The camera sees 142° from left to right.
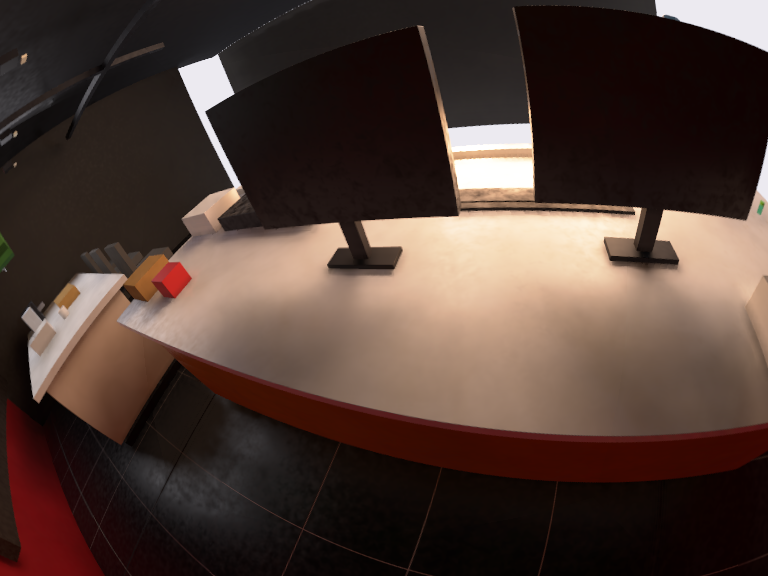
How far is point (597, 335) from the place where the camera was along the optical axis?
619mm

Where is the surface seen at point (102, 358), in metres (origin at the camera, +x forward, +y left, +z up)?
(1.758, 2.322, -0.581)

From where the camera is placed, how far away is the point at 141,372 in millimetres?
2105

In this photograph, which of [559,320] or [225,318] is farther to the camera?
[225,318]

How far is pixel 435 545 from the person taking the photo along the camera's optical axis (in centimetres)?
108.1

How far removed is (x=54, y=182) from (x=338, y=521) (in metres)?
5.73

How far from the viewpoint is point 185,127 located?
15.568 feet

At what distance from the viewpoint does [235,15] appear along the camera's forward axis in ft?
10.18

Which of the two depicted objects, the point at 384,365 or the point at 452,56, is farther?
the point at 452,56

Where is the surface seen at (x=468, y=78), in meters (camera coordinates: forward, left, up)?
(4.482, -1.500, 3.718)

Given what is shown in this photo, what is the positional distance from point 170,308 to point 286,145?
40.86 inches

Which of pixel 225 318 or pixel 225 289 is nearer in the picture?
pixel 225 318

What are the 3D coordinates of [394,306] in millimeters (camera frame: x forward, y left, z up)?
(885, -30, -53)

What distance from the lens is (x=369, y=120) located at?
0.68 meters

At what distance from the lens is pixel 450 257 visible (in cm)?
97.4

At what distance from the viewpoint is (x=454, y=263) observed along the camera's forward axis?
948 millimetres

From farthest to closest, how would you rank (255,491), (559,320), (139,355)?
(139,355) → (255,491) → (559,320)

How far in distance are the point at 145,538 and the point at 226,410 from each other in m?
1.30

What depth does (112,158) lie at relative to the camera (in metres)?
3.48

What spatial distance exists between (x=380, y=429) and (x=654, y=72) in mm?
1392

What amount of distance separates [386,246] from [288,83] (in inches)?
25.56

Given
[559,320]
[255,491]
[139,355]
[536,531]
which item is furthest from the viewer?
[139,355]

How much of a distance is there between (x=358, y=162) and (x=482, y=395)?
2.147 ft
